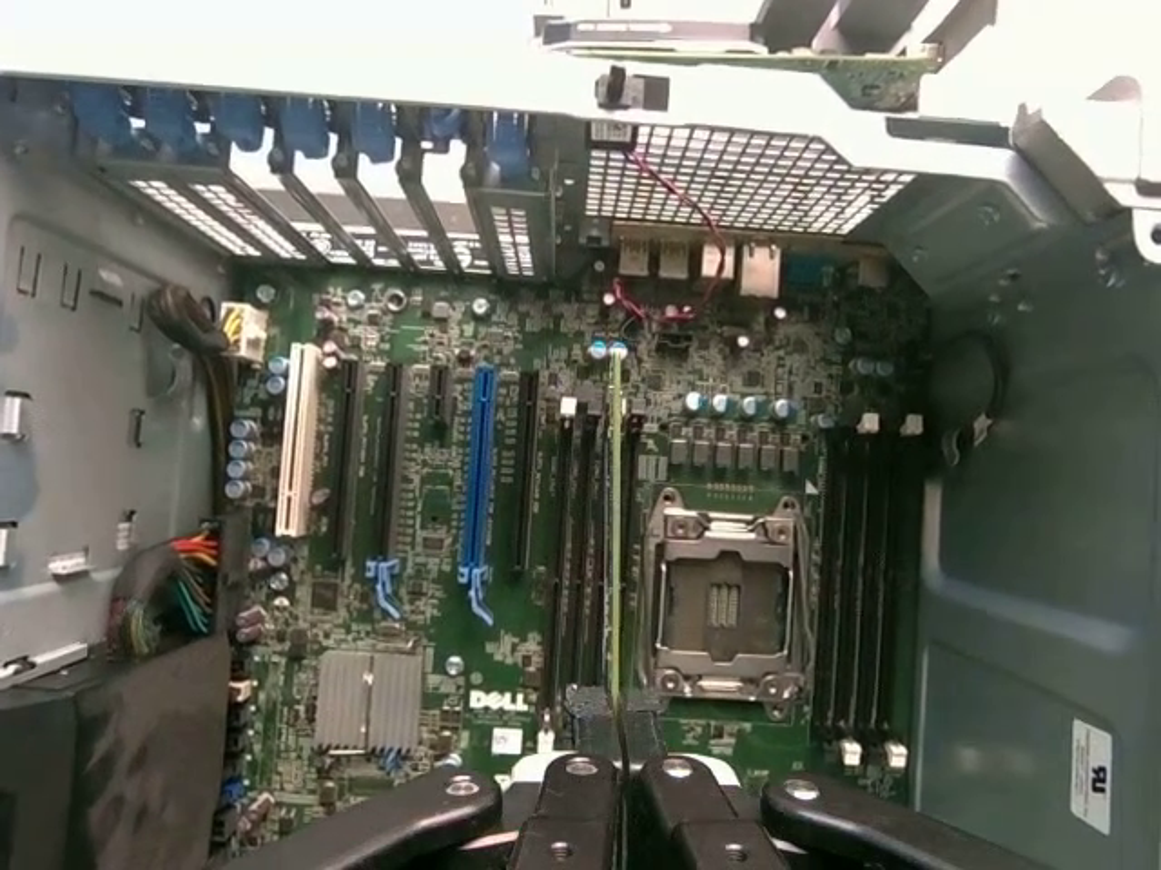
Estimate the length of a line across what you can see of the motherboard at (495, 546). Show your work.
True span ≈ 30.9 cm
Edge pixels: (251, 556), (916, 531)
Span in the image = √((916 - 251)² + (556 - 531)²) = 665 px
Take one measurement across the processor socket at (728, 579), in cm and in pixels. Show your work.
True span ≈ 8.4 cm
Edge pixels: (718, 698), (734, 516)
Span in the image = √((734 - 718)² + (698 - 516)²) = 183 px
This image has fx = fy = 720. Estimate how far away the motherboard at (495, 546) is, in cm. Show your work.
Depth = focal length · true span / span in the image = 720 · 30.9 / 665 = 33.5 cm
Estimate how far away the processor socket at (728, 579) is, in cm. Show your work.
Depth = focal length · true span / span in the image = 720 · 8.4 / 183 = 33.0 cm
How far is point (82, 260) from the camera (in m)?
0.234
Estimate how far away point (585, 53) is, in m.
0.280
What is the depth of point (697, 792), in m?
0.093
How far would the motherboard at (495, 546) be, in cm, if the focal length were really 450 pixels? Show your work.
Depth = focal length · true span / span in the image = 450 · 30.9 / 665 = 20.9 cm
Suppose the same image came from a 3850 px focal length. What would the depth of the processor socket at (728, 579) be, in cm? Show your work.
Depth = focal length · true span / span in the image = 3850 · 8.4 / 183 = 176.7 cm
